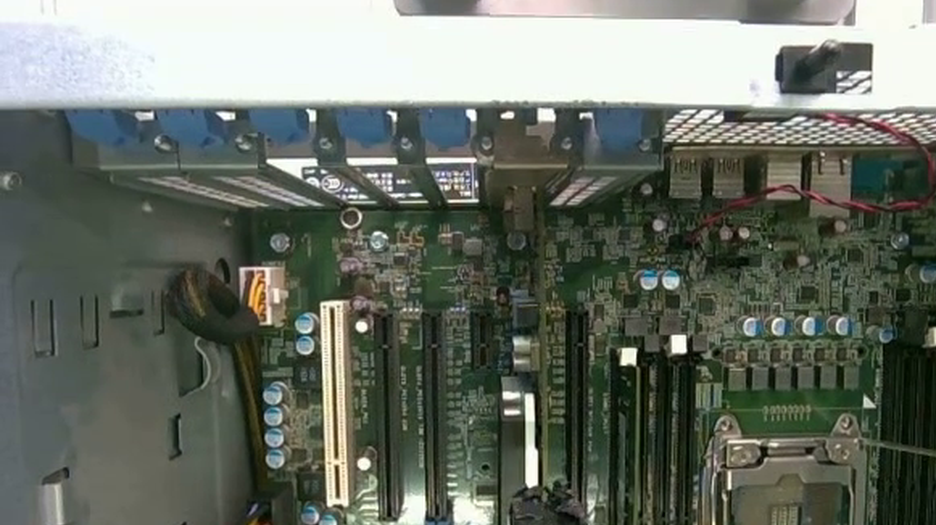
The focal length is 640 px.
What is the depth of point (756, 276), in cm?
27.8
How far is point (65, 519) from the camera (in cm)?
15.6
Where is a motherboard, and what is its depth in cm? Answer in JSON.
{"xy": [638, 379], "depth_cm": 25.0}
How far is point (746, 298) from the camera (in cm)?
27.8
